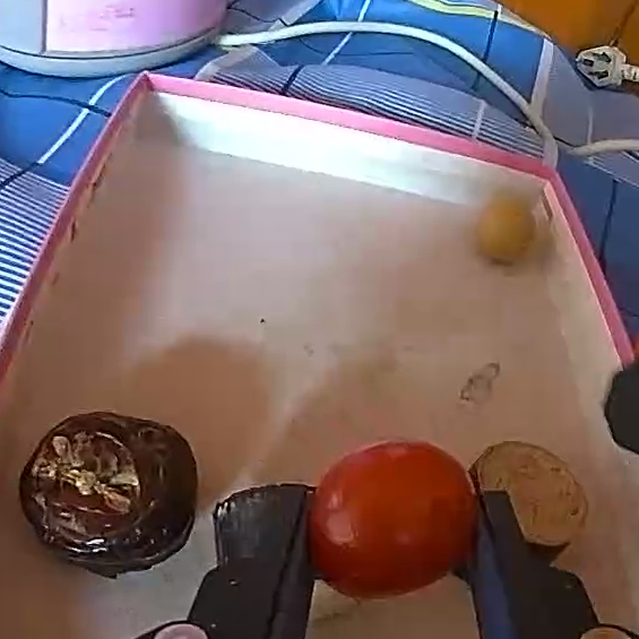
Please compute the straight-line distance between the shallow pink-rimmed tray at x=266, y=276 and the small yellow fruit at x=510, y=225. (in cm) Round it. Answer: 10
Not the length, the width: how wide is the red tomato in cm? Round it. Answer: 3
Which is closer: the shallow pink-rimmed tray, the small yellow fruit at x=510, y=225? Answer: shallow pink-rimmed tray
